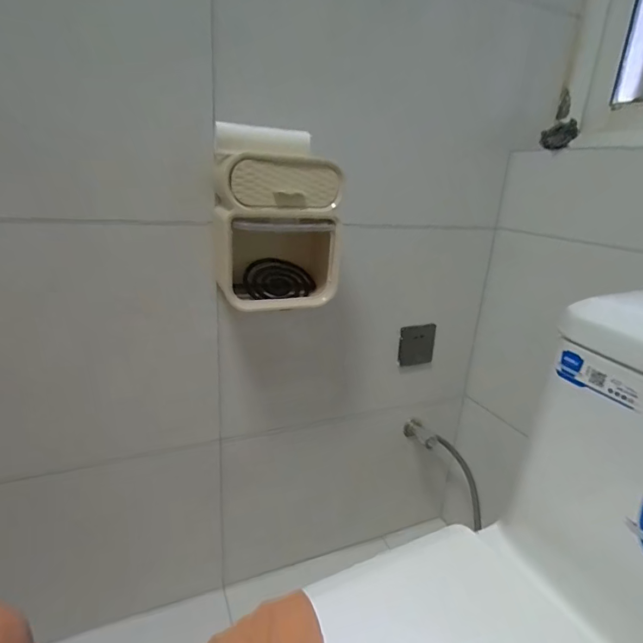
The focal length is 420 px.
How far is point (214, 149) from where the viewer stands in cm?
58.6

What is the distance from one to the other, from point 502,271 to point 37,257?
0.817 m

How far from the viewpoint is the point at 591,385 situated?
460mm

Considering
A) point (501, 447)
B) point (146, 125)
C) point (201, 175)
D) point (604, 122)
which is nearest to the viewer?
point (146, 125)

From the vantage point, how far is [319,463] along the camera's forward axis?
2.943 feet

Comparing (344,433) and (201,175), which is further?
(344,433)

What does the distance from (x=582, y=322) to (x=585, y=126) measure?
21.21 inches

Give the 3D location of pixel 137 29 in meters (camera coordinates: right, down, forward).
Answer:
(-0.127, -0.202, 0.292)

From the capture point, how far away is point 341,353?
0.861 metres

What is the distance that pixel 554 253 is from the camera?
0.776 metres

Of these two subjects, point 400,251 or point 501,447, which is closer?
point 400,251

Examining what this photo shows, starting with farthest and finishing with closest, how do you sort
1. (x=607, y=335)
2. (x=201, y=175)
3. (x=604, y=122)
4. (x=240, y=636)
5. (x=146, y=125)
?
1. (x=604, y=122)
2. (x=201, y=175)
3. (x=146, y=125)
4. (x=607, y=335)
5. (x=240, y=636)

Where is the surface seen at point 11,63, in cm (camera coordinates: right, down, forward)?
(-32.9, -27.5, 44.8)

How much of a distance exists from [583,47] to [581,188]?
288mm

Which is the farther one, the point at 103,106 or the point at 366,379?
the point at 366,379

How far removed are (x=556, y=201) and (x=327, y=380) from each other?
552 mm

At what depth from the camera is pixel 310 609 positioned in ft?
1.382

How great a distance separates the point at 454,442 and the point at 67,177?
0.975 metres

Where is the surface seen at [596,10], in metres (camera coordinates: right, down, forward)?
(0.498, -0.565, 0.764)

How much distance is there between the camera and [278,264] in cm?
71.4

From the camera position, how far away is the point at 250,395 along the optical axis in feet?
2.676

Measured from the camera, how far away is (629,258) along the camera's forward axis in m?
0.676
